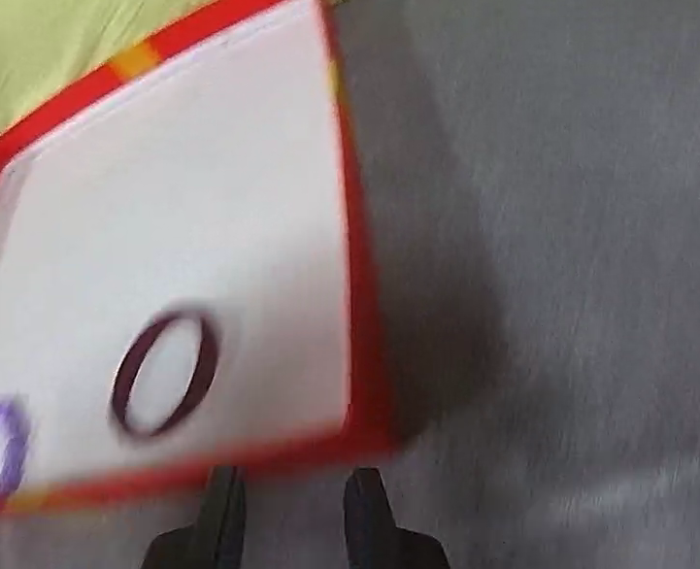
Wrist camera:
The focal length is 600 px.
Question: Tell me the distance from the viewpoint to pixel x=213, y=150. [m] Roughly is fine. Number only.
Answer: 0.28

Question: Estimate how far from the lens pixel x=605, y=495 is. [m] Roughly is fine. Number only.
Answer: 0.14

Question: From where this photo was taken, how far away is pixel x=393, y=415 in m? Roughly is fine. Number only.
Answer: 0.18

